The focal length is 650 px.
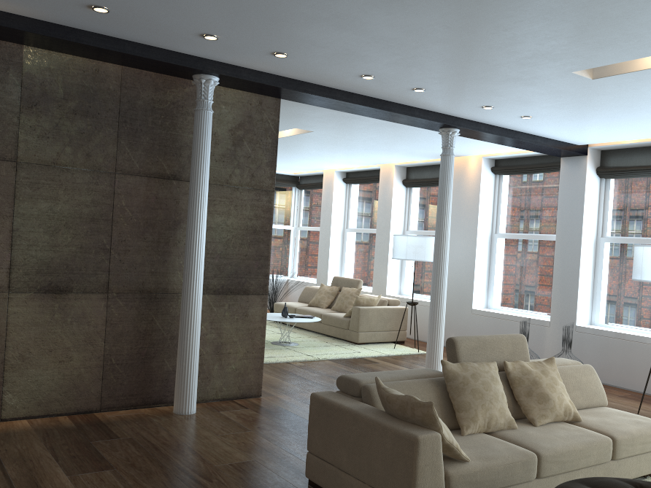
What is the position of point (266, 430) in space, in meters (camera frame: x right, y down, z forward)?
(-0.47, 1.50, 5.20)

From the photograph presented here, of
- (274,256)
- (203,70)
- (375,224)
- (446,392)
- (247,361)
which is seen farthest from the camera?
(274,256)

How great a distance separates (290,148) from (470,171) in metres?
2.85

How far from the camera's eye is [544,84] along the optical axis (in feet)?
17.9

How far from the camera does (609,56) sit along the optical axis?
4613mm

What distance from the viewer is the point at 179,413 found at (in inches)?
217

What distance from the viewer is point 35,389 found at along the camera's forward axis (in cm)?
511

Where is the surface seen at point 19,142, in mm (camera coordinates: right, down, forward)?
(-2352, -779, 4976)

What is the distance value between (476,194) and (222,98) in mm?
5213

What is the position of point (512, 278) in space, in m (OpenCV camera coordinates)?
(2.81, 0.52, 9.71)

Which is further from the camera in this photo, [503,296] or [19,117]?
[503,296]

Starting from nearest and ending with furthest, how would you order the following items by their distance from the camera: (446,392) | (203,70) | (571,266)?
(446,392), (203,70), (571,266)

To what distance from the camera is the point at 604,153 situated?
8.53 m

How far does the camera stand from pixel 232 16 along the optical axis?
14.1ft

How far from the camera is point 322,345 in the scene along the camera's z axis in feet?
31.3

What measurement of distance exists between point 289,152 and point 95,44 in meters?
6.07

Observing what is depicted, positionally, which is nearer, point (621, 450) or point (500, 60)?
point (621, 450)

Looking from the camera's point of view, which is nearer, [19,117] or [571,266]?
[19,117]

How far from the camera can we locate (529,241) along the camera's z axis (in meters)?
9.50

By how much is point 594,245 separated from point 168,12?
6484 mm

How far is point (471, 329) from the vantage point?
389 inches

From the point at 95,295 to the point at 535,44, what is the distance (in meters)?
3.90

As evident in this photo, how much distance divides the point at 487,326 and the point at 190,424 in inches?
221
